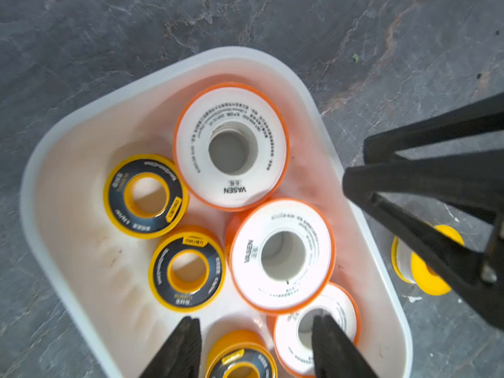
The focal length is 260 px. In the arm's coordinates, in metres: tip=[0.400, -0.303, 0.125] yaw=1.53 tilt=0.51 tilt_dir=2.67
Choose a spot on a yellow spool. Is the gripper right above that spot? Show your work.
Yellow spool: pixel (241, 365)
Going straight down, the gripper lands at: (231, 266)
Gap right in the picture ≈ 0.012 m
Gap up in the picture ≈ -0.081 m
Picture right, in the arm's axes = (cos(yaw), sin(yaw)) = (cos(1.53), sin(1.53)) = (0.041, 0.999)
Picture up, in the arm's axes = (-sin(yaw), cos(yaw)) = (-0.999, 0.041)
Move = gap right × picture right + gap up × picture up = 0.012 × (0.041, 0.999) + (-0.081) × (-0.999, 0.041) = (0.081, 0.009) m
New position = tip + move = (0.400, -0.303) + (0.081, 0.009) = (0.481, -0.294) m
Length of the move = √(0.081² + 0.009²) = 0.081 m
Lined up (within 0.02 m)? 0.081 ≥ 0.02, so no
